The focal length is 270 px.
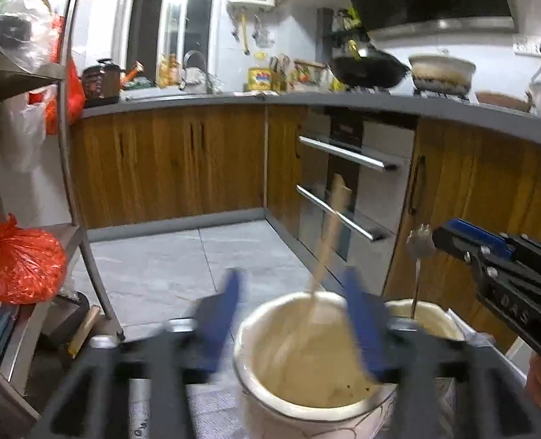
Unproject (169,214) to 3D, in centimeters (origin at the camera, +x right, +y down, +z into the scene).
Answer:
(-59.8, -2.6, 149.3)

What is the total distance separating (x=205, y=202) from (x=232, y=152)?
337 mm

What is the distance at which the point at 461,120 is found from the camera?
1.291 ft

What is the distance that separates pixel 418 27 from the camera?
0.867 m

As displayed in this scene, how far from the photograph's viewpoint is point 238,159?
4.975ft

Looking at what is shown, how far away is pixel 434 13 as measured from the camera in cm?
72.3

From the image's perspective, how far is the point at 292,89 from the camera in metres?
1.641

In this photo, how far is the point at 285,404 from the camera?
0.088m

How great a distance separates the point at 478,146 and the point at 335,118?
0.539 m

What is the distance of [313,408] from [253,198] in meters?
1.582

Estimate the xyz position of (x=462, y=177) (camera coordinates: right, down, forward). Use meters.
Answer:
(0.397, -0.085, 0.443)

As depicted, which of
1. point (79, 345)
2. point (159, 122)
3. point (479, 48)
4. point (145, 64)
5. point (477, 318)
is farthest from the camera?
point (145, 64)

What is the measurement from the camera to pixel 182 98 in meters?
1.249

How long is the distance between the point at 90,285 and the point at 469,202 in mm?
1463

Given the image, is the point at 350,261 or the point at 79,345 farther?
the point at 350,261

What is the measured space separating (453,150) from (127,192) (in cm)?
149.6

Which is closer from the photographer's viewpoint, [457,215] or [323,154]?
[457,215]

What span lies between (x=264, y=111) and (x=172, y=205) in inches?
30.11

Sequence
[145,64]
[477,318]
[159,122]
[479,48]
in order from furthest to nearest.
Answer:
[145,64], [159,122], [479,48], [477,318]

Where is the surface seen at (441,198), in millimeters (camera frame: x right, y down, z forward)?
(381, -45, 505)

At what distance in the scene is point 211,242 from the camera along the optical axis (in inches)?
57.75

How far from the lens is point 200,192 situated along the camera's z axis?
4.964 ft

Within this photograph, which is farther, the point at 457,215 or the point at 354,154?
the point at 354,154
